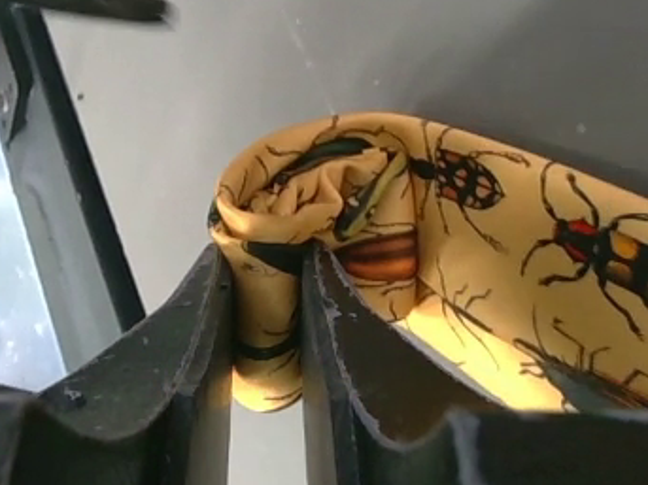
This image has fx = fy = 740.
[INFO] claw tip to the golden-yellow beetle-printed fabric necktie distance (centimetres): 6.0
